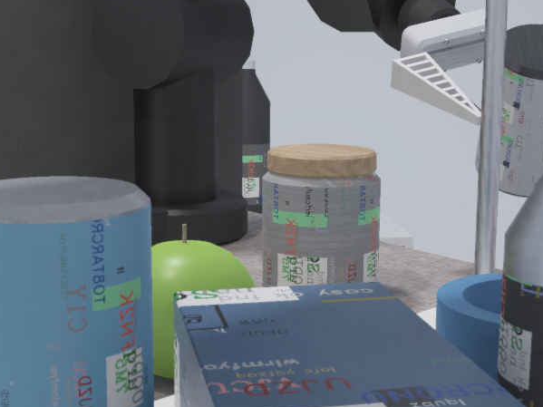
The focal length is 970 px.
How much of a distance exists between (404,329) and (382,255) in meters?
0.459

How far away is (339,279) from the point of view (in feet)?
2.168

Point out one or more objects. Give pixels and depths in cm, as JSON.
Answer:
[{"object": "can", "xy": [539, 98], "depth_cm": 65.6}, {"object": "jar", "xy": [320, 216], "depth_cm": 65.1}]

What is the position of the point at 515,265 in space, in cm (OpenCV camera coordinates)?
(9.3, 2.3, 36.5)

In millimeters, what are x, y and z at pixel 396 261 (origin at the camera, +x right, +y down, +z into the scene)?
(104, 48, 801)

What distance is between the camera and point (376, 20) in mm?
819

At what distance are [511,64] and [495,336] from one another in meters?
0.283

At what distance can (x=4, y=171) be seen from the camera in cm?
86.4

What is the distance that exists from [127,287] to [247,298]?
0.101 m

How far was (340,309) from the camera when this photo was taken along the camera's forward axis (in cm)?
39.2

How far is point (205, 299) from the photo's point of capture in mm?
407

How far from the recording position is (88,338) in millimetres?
307

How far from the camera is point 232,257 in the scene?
52.7 centimetres

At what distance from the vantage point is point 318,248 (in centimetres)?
65.6
